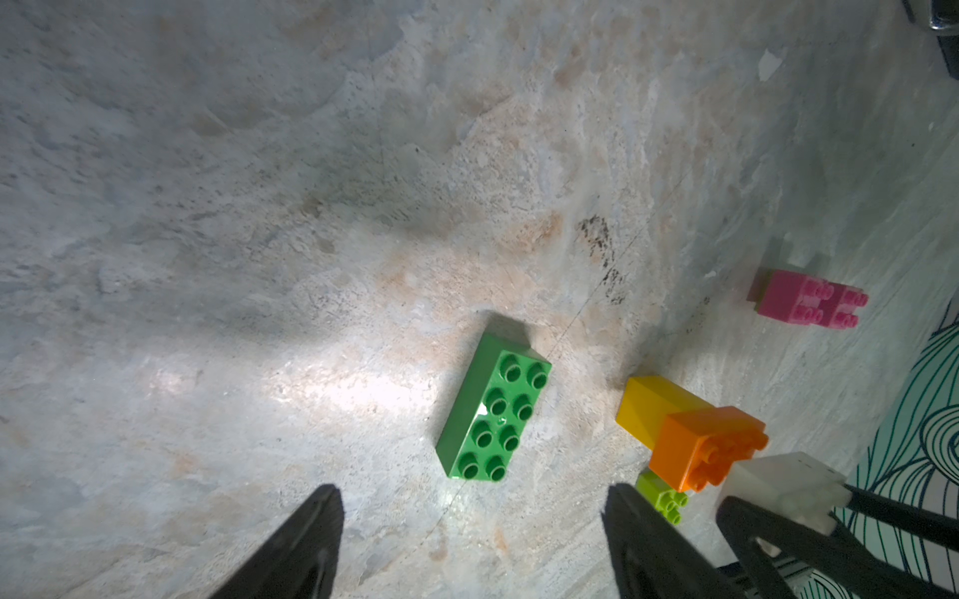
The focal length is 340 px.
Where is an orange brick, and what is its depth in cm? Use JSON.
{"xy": [714, 438], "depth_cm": 17.1}
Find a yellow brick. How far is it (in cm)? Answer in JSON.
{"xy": [654, 398], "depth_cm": 20.5}
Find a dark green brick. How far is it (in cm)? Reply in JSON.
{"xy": [507, 375], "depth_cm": 15.3}
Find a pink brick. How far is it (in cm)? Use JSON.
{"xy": [794, 294], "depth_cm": 22.5}
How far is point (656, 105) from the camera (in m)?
0.166
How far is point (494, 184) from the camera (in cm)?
14.5
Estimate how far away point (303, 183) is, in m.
0.117
